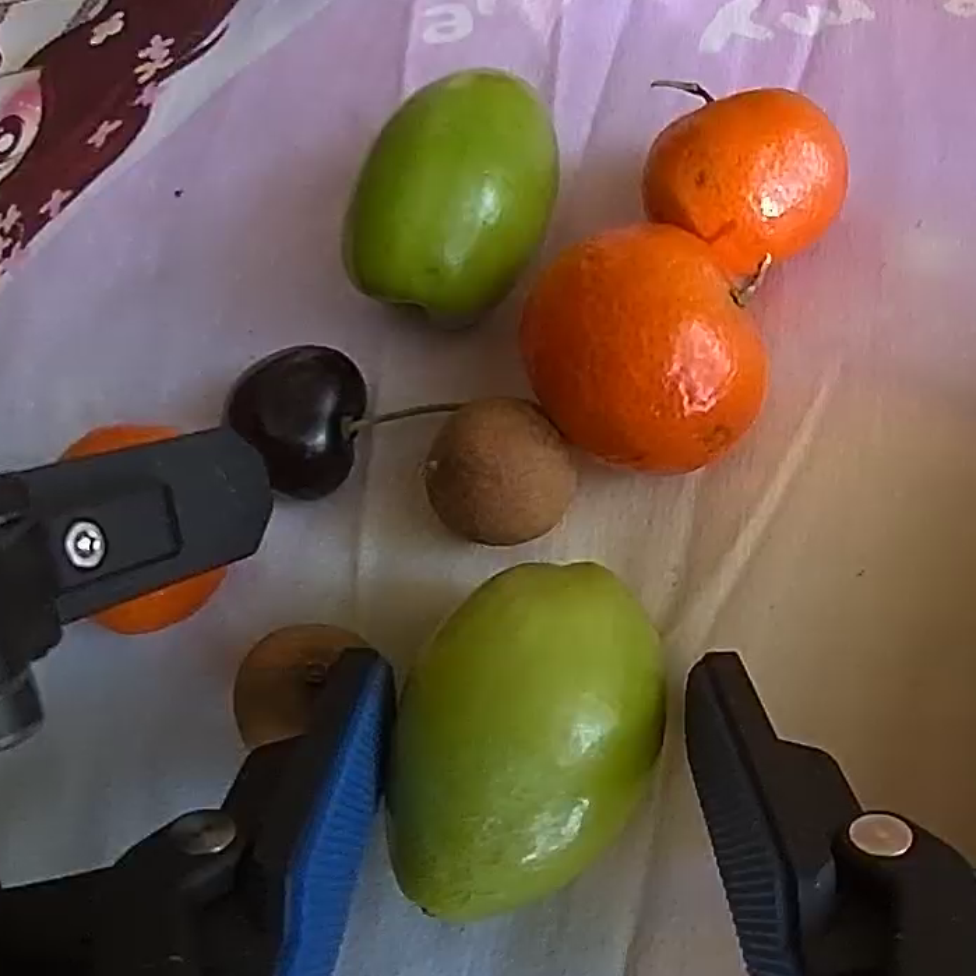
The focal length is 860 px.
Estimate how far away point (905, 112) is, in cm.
16.0
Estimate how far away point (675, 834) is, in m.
0.120
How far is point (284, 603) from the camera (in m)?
0.146
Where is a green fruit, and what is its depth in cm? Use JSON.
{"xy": [527, 737], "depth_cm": 10.4}
